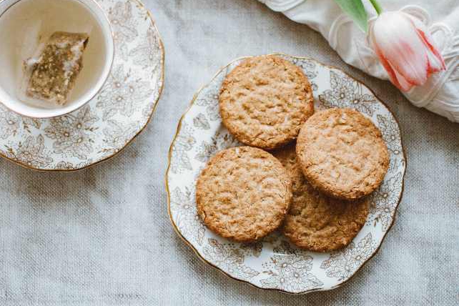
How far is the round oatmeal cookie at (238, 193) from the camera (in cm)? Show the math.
Edges: (195, 193), (292, 193)
True size ≈ 6.5 cm
Size in the image = 292 - 195 = 97 px
Focal length ≈ 1030 px
Distance = focal length × true size / size in the image = 1030 × 6.5 / 97 = 69.0 cm
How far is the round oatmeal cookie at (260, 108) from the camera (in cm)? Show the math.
Edges: (218, 102), (313, 102)
True size ≈ 6.4 cm
Size in the image = 313 - 218 = 95 px
Distance = focal length × true size / size in the image = 1030 × 6.4 / 95 = 69.4 cm
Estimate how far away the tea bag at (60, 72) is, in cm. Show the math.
Edges: (62, 31), (44, 100)
True size ≈ 4.7 cm
Size in the image = √((62 - 44)² + (100 - 31)²) = 71 px
Distance = focal length × true size / size in the image = 1030 × 4.7 / 71 = 68.2 cm
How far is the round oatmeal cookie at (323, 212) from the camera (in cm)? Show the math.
Edges: (294, 145), (294, 244)
True size ≈ 6.7 cm
Size in the image = 244 - 145 = 99 px
Distance = focal length × true size / size in the image = 1030 × 6.7 / 99 = 69.7 cm
